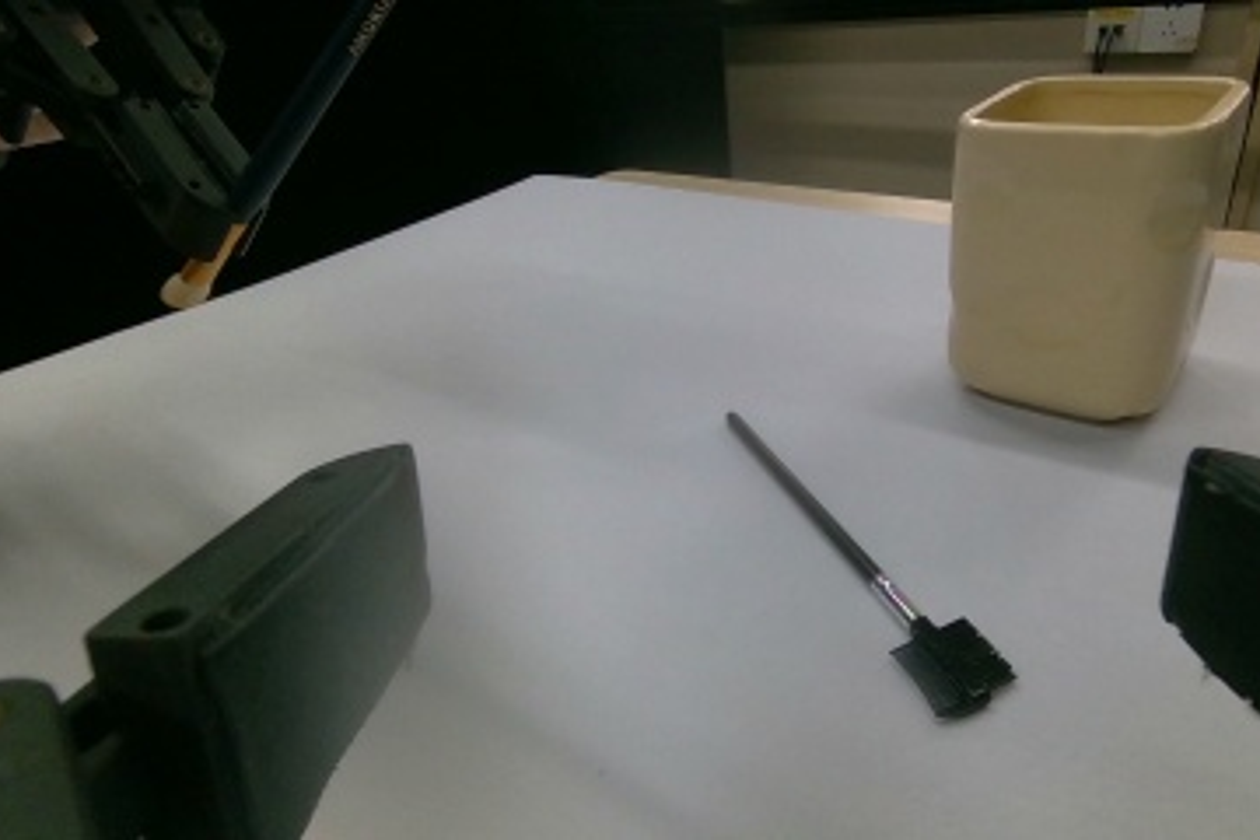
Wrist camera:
<question>After spinning the image a half circle, would the cup lie right or left of centre?</question>
<answer>left</answer>
<question>If a spotlight crossed the photo starting at the right edge, would it light the cup before or after lighting the centre?</question>
<answer>before</answer>
